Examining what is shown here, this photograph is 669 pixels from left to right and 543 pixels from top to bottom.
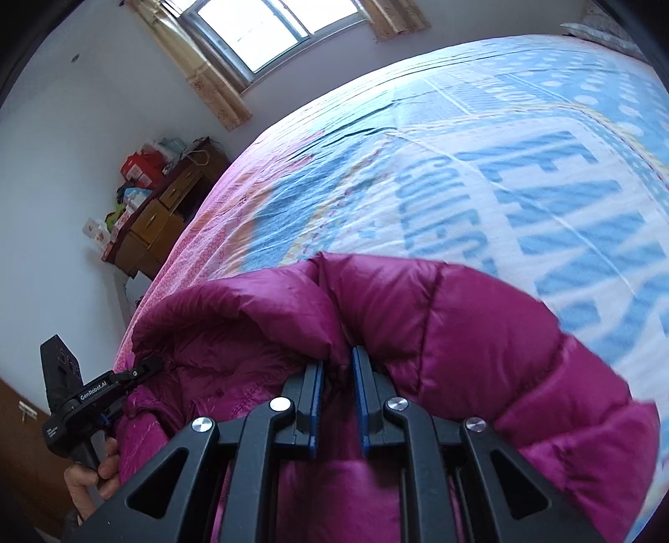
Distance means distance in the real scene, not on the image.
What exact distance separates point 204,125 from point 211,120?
8.9 cm

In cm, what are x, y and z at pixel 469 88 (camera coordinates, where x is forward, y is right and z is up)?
(22.3, 17.1, 25.1)

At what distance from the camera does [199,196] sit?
68.55 inches

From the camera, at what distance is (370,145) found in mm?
241

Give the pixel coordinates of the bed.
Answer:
[523, 159]

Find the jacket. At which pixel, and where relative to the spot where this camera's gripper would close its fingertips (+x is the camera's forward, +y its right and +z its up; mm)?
[480,334], offset (-55, 46, 20)

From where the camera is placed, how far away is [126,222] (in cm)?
111.3

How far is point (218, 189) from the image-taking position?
0.589 m

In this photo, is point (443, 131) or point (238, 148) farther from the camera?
point (238, 148)

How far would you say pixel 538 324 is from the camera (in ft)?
0.211

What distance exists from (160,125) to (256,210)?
7.713 ft

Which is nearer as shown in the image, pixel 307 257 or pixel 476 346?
pixel 476 346

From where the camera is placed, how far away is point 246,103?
4.792 ft

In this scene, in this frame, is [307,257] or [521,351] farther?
[307,257]

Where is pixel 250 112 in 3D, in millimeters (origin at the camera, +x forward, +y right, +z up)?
(1463, -601, 1222)

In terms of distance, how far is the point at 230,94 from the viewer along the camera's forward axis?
1.328m

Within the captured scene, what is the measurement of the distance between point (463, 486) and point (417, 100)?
0.382 metres

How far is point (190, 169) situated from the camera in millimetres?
1572

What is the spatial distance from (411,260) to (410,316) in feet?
0.086
